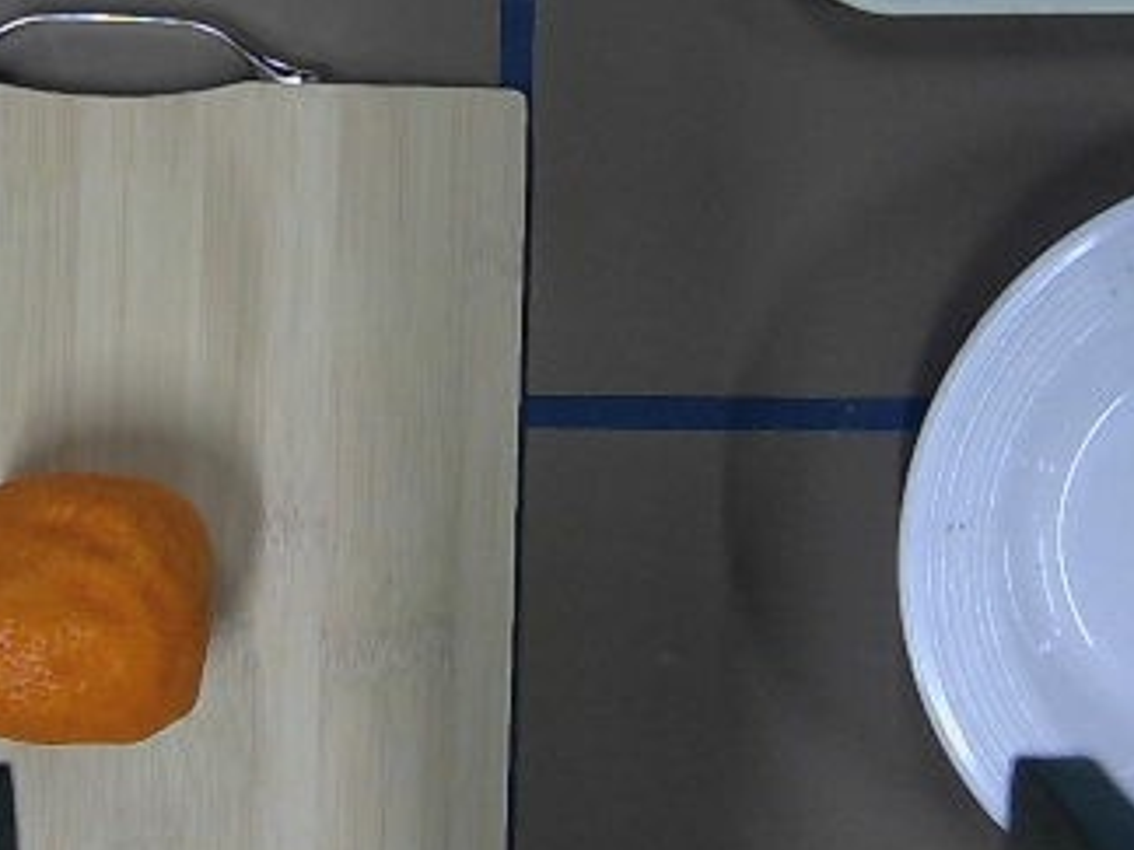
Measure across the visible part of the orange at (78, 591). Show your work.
Physical span ~ 6.8 cm
Opposite edges: (78, 473), (78, 746)
Apparent span = 746 - 473 = 273 px
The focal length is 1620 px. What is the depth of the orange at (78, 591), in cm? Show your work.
Distance from the camera = focal length * physical span / apparent span = 1620 * 6.8 / 273 = 40.4 cm
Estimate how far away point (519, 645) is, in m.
0.480
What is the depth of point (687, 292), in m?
0.478
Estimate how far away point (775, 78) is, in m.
0.476
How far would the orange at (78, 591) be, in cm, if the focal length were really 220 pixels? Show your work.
Distance from the camera = focal length * physical span / apparent span = 220 * 6.8 / 273 = 5.5 cm
